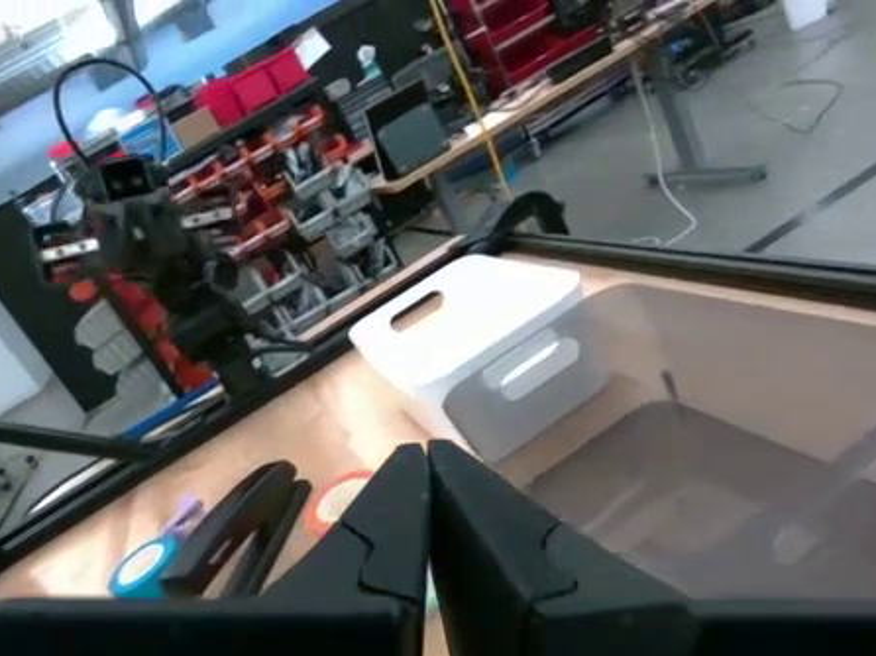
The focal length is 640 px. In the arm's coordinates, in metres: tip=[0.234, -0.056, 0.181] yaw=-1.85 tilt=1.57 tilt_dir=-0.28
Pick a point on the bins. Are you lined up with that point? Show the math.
Bins: at (531, 389)
Going straight down, the gripper lands: below the picture
Gap right in the picture ≈ 0.033 m
Gap up in the picture ≈ 0.264 m
Picture right, in the arm's axes = (cos(yaw), sin(yaw)) = (cos(-1.85), sin(-1.85)) = (-0.276, -0.961)
Picture up, in the arm's axes = (-sin(yaw), cos(yaw)) = (0.961, -0.276)
Move = gap right · picture right + gap up · picture up = 0.033 · (-0.276, -0.961) + 0.264 · (0.961, -0.276) = (0.245, -0.105) m
Target = tip + move = (0.234, -0.056) + (0.245, -0.105) = (0.479, -0.161) m
Distance to move = √(0.245² + (-0.105)²) = 0.267 m
Lined up (within 0.02 m)? 0.267 ≥ 0.02, so no
